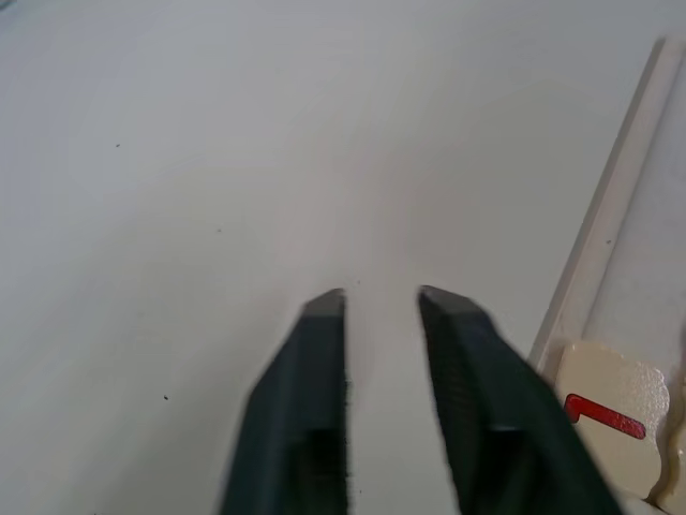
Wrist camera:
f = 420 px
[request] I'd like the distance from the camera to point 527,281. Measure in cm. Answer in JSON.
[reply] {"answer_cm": 14.6}
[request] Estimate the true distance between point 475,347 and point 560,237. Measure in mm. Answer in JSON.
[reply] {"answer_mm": 102}
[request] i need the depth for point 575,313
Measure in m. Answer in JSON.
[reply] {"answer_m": 0.137}
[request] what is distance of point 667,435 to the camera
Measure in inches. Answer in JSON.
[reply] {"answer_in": 4.6}
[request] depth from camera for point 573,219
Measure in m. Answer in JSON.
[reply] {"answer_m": 0.155}
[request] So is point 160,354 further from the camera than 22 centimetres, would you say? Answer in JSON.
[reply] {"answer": false}
